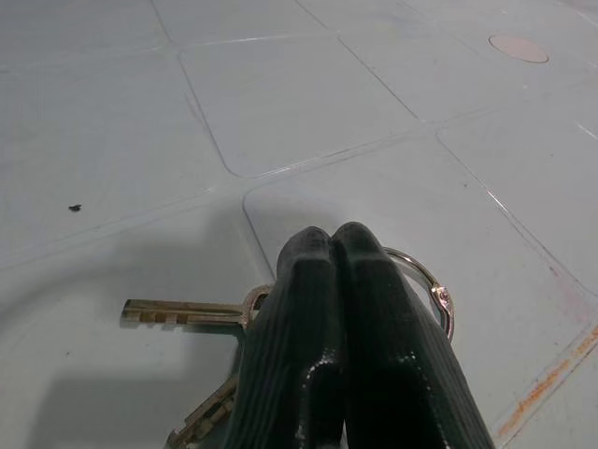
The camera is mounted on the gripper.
Camera-to-keys near (202, 314) range? Use centimetres. Just the number.

10.8

closer to camera: point (555, 109) or point (508, 430)?

point (508, 430)

How far is point (342, 275) from me, looking through this camera? Use centimetres. Just the number.

7.3

Give an estimate of the distance between the keys near (202, 314) and point (161, 304). Use centimetres. Just the number.

1.2

Would you say point (116, 334) is behind point (315, 203), depth-wise, from the camera's view? Reply YES or NO.

NO.

